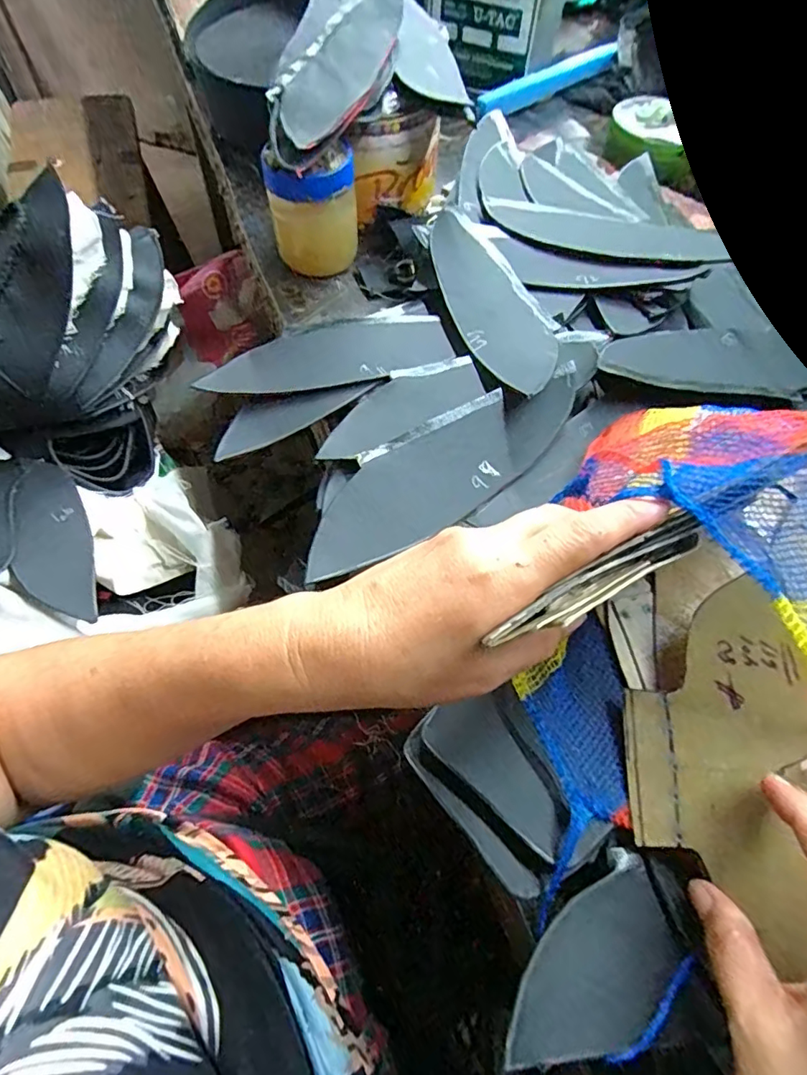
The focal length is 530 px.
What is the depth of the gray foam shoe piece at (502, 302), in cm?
41.7
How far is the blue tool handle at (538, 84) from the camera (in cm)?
68.0
